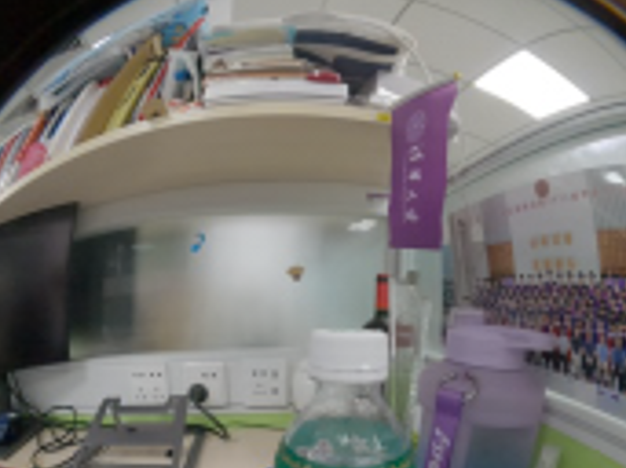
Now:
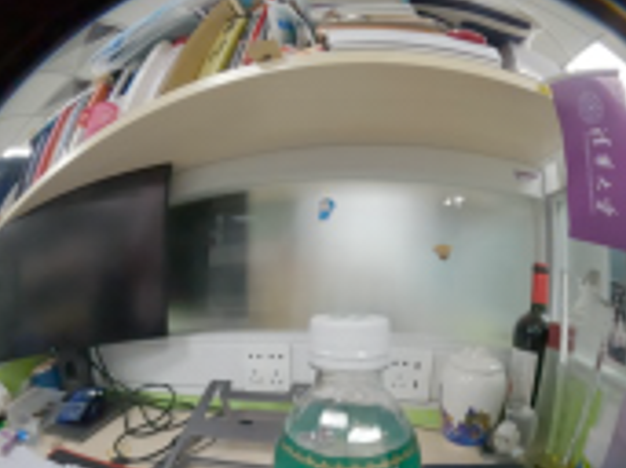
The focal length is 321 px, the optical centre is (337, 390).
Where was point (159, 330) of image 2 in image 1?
[62, 356]
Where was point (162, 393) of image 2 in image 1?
[67, 414]
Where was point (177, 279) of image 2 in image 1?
[77, 309]
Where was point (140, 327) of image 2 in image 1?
[48, 353]
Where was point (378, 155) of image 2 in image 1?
[245, 191]
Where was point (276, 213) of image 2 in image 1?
[157, 247]
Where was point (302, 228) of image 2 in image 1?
[177, 260]
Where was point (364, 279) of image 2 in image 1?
[228, 302]
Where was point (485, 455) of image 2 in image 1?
hidden
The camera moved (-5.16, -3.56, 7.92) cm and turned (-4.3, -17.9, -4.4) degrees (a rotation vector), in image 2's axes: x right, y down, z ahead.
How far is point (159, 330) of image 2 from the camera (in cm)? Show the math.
Match in image 1: (62, 356)
Lens distortion: too large to triangulate
Estimated depth ≈ 48.3 cm
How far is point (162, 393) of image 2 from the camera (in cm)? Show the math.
Match in image 1: (67, 414)
Lens distortion: too large to triangulate
Estimated depth ≈ 57.7 cm
